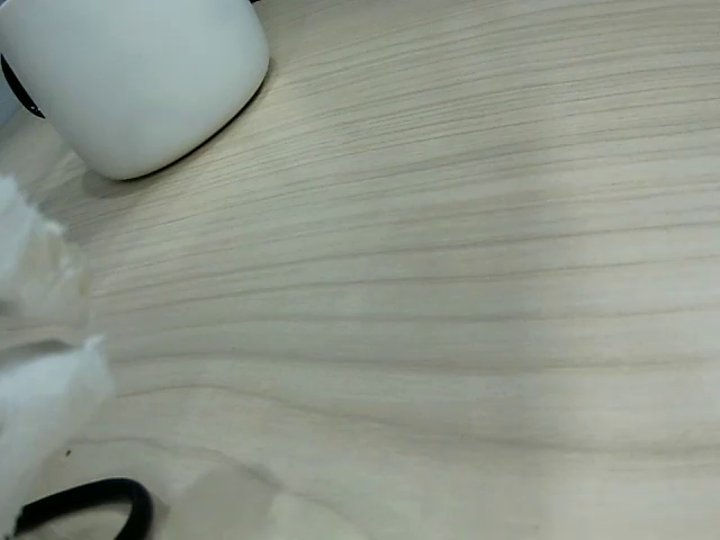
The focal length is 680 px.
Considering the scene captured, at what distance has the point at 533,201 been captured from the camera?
0.406 ft

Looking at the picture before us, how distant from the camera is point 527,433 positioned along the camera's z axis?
91mm

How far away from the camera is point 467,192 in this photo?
0.134 meters

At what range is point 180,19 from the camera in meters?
0.177

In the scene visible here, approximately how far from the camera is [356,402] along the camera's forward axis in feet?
0.355

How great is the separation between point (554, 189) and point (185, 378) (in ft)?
0.271

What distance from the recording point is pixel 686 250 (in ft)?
0.328

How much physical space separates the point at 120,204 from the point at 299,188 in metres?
0.085

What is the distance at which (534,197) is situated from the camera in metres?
0.125

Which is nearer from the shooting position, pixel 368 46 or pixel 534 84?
pixel 534 84

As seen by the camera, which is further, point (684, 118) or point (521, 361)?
point (684, 118)

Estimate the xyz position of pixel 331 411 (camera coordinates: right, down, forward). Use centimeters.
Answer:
(-1.0, 2.1, 10.9)

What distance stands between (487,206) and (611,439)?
0.191ft

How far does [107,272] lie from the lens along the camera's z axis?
0.180m

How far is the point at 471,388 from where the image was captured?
0.100m

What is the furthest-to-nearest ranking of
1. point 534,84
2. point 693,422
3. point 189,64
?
point 189,64, point 534,84, point 693,422

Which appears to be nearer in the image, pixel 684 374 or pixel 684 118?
pixel 684 374

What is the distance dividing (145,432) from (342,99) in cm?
11.2

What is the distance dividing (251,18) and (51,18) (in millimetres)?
79

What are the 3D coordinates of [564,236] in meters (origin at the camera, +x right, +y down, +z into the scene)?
(0.030, -0.009, 0.114)

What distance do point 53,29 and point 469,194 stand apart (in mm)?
128

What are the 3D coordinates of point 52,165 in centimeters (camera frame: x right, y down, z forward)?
(-17.5, -6.2, 29.8)

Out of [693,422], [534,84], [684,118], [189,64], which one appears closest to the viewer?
[693,422]
